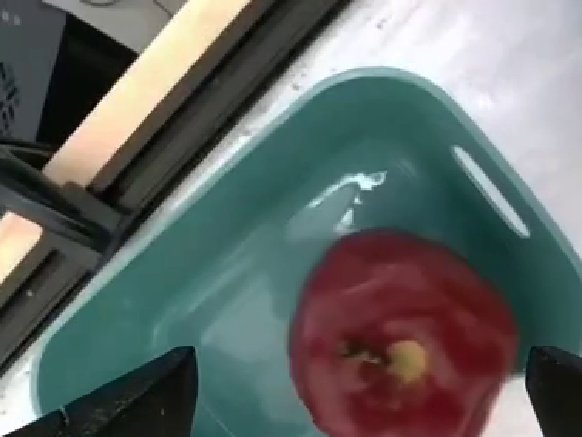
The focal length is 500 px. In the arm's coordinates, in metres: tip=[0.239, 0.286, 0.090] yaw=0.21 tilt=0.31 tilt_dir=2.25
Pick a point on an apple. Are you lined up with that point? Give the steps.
Apple: pixel (403, 337)
Where the gripper would land: (365, 365)
Gap right in the picture: about 0.009 m
Gap up in the picture: about 0.006 m
Picture right, in the arm's axes = (cos(yaw), sin(yaw)) = (cos(0.21), sin(0.21)) = (0.978, 0.208)
Picture up, in the arm's axes = (-sin(yaw), cos(yaw)) = (-0.208, 0.978)
Move = gap right * picture right + gap up * picture up = 0.009 * (0.978, 0.208) + 0.006 * (-0.208, 0.978) = (0.008, 0.008) m
Target = tip + move = (0.239, 0.286) + (0.008, 0.008) = (0.247, 0.294) m
Length of the move = sqrt(0.008^2 + 0.008^2) = 0.011 m
Lined up (within 0.02 m)? 0.011 < 0.02, so yes
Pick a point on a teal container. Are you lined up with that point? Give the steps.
Teal container: pixel (372, 156)
Where the gripper would land: (365, 365)
Gap right in the picture: about -0.001 m
Gap up in the picture: about 0.058 m
Picture right, in the arm's axes = (cos(yaw), sin(yaw)) = (cos(0.21), sin(0.21)) = (0.978, 0.208)
Picture up, in the arm's axes = (-sin(yaw), cos(yaw)) = (-0.208, 0.978)
Move = gap right * picture right + gap up * picture up = -0.001 * (0.978, 0.208) + 0.058 * (-0.208, 0.978) = (-0.013, 0.057) m
Target = tip + move = (0.239, 0.286) + (-0.013, 0.057) = (0.226, 0.343) m
Length of the move = sqrt((-0.013)^2 + 0.057^2) = 0.058 m
Lined up (within 0.02 m)? 0.058 >= 0.02, so no
